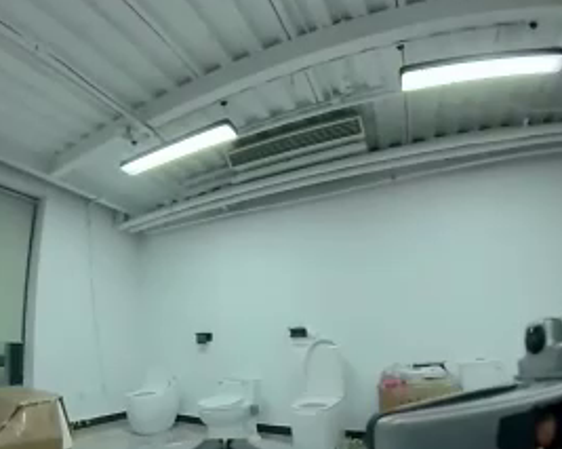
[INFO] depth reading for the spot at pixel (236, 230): 3.7 m.
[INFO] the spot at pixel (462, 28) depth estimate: 2.0 m.
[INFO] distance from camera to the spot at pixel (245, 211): 3.7 m.
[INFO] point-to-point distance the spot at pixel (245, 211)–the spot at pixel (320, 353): 1.8 m.
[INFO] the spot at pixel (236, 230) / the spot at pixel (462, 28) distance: 2.8 m.
